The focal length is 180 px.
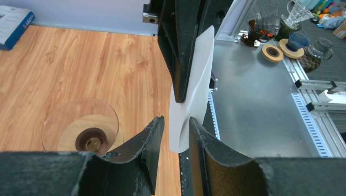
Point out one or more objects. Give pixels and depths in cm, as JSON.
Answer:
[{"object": "dripper", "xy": [81, 130], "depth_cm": 35.2}]

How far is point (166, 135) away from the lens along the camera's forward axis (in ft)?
1.72

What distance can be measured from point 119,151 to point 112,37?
72.1cm

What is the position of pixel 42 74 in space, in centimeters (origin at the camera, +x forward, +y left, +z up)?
(56.4, 43.2, 8.0)

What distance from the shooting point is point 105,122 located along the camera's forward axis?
370 mm

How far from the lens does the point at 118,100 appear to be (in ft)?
1.84

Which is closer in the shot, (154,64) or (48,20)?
(154,64)

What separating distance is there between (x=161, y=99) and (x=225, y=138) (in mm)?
239

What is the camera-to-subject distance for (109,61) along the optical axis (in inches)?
25.13

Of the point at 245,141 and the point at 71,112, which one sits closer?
the point at 71,112

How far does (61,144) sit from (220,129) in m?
0.43

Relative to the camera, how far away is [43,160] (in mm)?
32

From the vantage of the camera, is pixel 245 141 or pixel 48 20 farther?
pixel 48 20

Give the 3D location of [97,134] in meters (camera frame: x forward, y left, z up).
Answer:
(0.360, 0.162, -0.071)

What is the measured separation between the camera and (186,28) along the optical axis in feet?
0.46

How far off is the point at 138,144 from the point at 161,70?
1.922ft

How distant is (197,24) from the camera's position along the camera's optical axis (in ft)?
0.47

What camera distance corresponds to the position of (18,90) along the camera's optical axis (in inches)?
20.58
